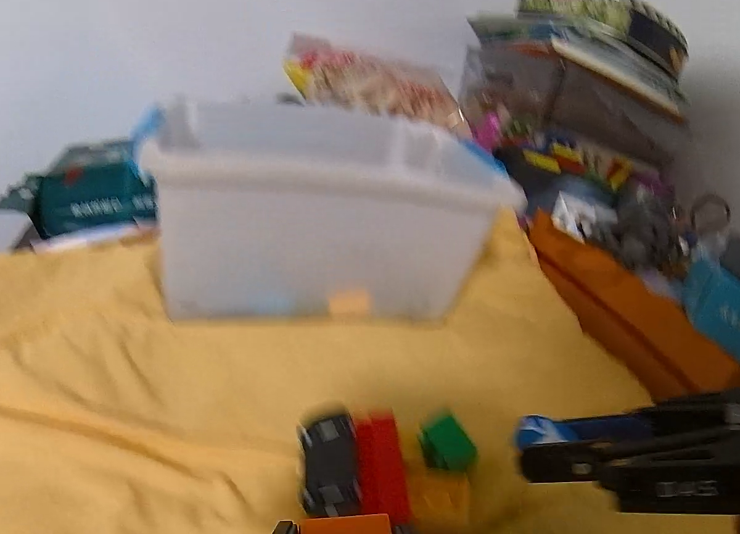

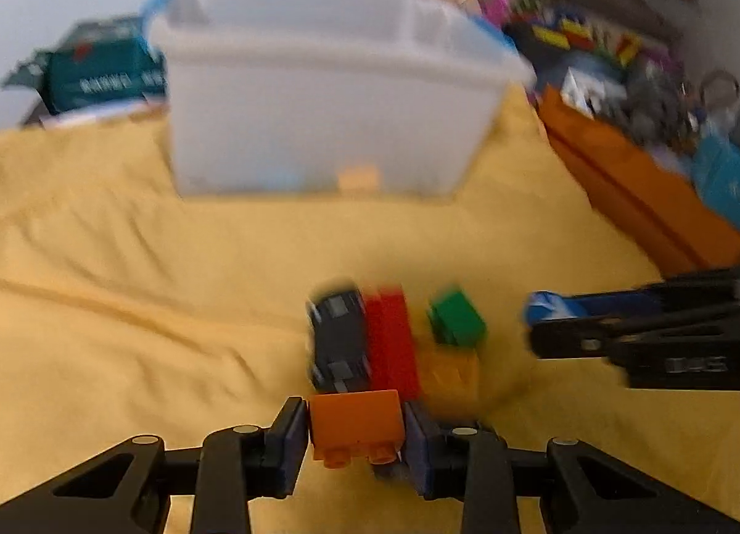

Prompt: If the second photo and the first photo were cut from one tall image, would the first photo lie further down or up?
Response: up

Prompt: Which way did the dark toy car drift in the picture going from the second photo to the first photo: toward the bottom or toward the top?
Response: toward the bottom

